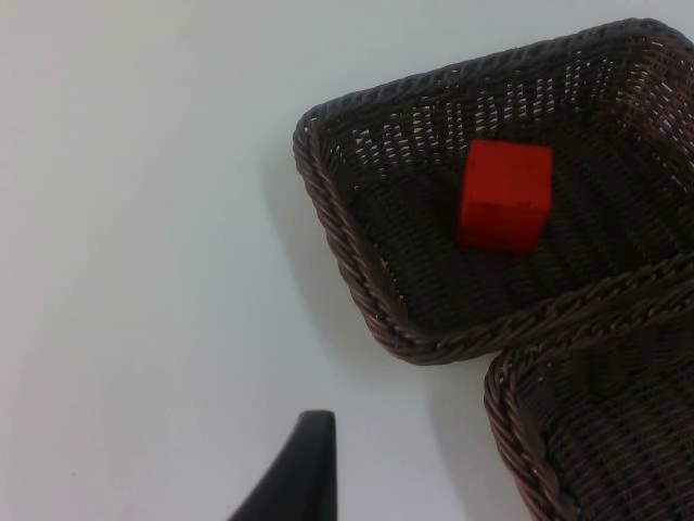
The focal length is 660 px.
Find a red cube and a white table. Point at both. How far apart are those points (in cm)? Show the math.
Red cube: at (505, 195), depth ≈ 39.5 cm
White table: at (141, 217), depth ≈ 46.5 cm
Gap in the image plane ≈ 23.8 cm
Depth gap = 46.5 − 39.5 = 7.0 cm
Straight-line distance = √(gap in the image plane² + depth gap²) = √(23.8² + 7.0²) = 24.8 cm
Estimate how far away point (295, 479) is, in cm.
9.0
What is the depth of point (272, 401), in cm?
40.1
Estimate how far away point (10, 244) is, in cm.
45.2
